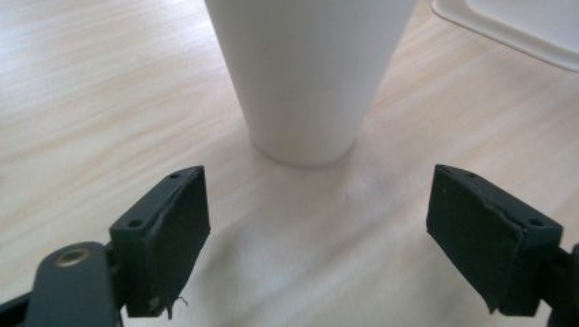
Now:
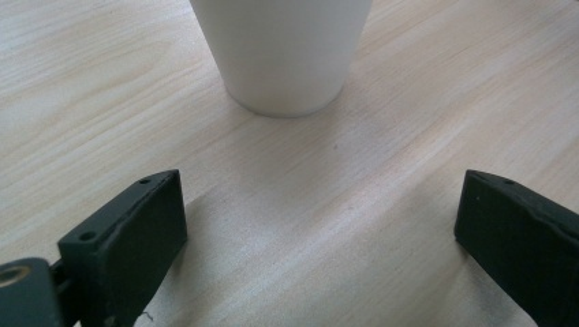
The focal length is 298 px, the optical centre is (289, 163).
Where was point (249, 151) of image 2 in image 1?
[269, 197]
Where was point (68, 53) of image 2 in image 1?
[115, 100]
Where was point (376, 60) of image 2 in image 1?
[385, 117]
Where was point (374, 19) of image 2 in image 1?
[385, 79]
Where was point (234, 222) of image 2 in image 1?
[254, 262]
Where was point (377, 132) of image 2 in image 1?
[385, 185]
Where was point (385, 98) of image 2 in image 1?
[393, 153]
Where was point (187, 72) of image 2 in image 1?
[217, 122]
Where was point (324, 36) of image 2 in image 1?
[340, 107]
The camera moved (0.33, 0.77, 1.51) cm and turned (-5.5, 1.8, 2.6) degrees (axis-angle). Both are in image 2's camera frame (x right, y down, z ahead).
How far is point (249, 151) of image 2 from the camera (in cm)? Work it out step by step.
Match in image 1: (269, 197)
Lens distortion: small
Corrected for the turn = (269, 197) rotated by (5.5, -1.8, -2.6) degrees = (261, 169)
Disparity in y = 169 - 151 = 18 px
Pixels from centre = 169 - 163 = 6 px
Depth = (focal length * move down - pixels from centre * move ahead) / disparity = (298 * 0.77 - 6 * 1.51) / 18 = (229.46 - 9.06) / 18 = 220.4 / 18 = 12.2 cm
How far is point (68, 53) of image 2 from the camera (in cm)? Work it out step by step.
Match in image 1: (115, 100)
Lens distortion: small
Corrected for the turn = (115, 100) rotated by (5.5, -1.8, -2.6) degrees = (94, 76)
Disparity in x = 94 - 68 = 26 px
Pixels from centre = 94 - 289 = -195 px
Depth = (focal length * move right - pixels from centre * move ahead) / disparity = (298 * 0.33 - (-195) * 1.51) / 26 = (98.34 - (-294.45)) / 26 = 392.79 / 26 = 15.1 cm
